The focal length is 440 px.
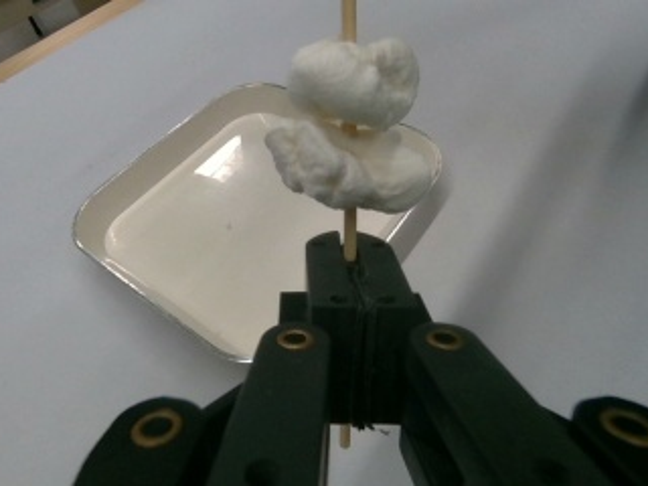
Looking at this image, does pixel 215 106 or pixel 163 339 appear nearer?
pixel 163 339

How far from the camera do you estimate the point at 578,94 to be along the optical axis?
10.43 inches

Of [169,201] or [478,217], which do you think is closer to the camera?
[478,217]

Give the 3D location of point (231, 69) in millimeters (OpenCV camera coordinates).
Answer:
(-70, -131, 328)

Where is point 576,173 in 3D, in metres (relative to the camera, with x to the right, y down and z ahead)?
(0.127, -0.035, 0.228)

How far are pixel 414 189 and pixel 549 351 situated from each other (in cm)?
10.8

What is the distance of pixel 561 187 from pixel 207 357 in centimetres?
18.7

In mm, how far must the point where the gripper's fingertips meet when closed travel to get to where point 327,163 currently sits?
31

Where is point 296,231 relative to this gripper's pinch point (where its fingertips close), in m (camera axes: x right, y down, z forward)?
(-0.017, -0.013, 0.106)

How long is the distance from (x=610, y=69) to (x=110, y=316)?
1.041 feet

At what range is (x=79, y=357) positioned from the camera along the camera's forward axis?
19.0 centimetres

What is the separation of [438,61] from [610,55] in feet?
0.342

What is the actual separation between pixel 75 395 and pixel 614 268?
234mm

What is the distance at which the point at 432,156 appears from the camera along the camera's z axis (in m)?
0.224

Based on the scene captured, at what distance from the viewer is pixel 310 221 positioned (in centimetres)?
22.4

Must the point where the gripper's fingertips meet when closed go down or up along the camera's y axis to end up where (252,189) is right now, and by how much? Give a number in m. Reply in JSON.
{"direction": "up", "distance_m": 0.037}

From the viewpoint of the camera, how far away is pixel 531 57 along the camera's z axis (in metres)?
0.293

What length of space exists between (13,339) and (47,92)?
0.231m

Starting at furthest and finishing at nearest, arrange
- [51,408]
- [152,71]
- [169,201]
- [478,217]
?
[152,71] > [169,201] > [478,217] > [51,408]

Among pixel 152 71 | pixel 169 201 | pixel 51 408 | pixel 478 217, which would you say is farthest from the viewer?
pixel 152 71

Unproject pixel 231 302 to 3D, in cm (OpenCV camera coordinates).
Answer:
(-4.2, 2.7, 19.8)

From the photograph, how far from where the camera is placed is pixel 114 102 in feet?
1.046

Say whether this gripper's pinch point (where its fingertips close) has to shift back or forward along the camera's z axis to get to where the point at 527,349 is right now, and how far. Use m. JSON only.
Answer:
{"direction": "forward", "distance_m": 0.060}

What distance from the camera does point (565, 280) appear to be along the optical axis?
19.1cm

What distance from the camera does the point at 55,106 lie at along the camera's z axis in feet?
1.063

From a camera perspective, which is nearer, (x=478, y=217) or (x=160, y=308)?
(x=160, y=308)

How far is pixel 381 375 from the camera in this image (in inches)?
3.20
